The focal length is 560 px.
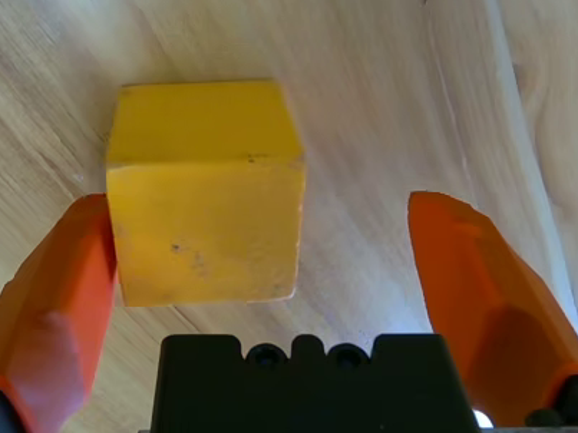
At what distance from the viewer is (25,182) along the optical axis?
14.9cm

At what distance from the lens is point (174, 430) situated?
7.0 cm

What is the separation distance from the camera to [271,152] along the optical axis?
11.2cm

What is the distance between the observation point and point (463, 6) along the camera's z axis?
0.453 feet

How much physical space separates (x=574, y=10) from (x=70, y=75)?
127 mm

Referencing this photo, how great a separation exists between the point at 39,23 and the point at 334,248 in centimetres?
10.7

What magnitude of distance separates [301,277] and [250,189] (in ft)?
0.26

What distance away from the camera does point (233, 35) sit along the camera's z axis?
0.13 m

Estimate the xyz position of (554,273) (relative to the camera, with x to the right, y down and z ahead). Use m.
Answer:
(0.091, 0.019, 0.202)

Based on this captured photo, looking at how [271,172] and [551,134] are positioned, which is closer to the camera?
[271,172]

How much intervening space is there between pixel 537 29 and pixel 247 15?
7.4cm

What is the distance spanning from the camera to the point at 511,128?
6.38 inches

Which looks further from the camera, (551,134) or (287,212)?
(551,134)

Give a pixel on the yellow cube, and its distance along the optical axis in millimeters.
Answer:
(204, 189), 111 millimeters

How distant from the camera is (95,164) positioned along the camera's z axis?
0.15 meters

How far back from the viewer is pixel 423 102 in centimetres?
15.3

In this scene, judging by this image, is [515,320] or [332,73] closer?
[515,320]

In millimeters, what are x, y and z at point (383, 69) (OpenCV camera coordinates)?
(24, -38, 145)
